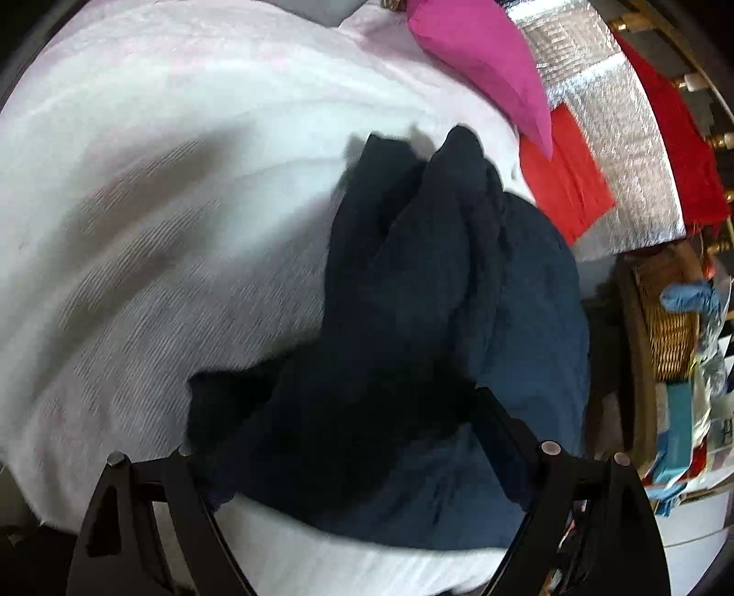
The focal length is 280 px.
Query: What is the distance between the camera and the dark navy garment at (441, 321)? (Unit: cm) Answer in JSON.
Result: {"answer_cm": 12.1}
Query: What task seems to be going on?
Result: Folding or handling clothing
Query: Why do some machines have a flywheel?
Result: A flywheel stores rotational energy and helps keep the machine's speed steady.
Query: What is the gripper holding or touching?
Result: The grippers appear to be at the near edge of the dark navy fabric, though a firm grasp isn't clear.
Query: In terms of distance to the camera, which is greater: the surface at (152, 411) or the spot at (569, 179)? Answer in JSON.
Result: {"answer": "spot at (569, 179)"}
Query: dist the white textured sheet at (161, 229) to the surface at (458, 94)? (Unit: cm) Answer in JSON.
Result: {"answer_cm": 48.7}
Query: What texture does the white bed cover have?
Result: It has a soft, ribbed-looking texture with fine lines.
